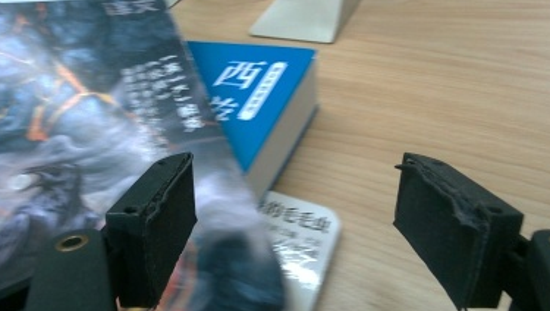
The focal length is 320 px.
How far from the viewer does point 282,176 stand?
0.187 metres

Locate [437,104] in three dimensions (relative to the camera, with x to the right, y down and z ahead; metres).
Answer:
(0.100, -0.031, 0.197)

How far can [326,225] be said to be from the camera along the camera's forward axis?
150mm

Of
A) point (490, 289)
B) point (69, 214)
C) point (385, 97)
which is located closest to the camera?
point (490, 289)

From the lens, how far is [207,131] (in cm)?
14.8

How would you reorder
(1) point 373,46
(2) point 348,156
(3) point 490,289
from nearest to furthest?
(3) point 490,289 < (2) point 348,156 < (1) point 373,46

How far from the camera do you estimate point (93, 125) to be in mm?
150

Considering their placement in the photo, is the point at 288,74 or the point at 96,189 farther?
the point at 288,74

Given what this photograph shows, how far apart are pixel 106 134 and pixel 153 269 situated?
10.6cm

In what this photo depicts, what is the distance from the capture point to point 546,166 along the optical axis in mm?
159

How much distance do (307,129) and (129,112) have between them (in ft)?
0.344

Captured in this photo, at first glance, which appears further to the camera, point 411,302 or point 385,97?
point 385,97

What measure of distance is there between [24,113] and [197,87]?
0.082 meters

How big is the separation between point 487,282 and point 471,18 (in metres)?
0.246

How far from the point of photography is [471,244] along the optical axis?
0.208ft

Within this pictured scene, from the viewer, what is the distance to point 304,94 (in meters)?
0.180

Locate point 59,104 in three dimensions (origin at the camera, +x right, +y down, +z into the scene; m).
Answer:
(-0.106, -0.025, 0.153)

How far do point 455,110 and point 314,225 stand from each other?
0.114 metres

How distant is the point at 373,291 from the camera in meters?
0.140

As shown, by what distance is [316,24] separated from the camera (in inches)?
10.88

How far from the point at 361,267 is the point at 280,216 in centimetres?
4.4

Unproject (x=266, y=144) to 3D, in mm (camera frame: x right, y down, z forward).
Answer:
(-4, -5, 148)
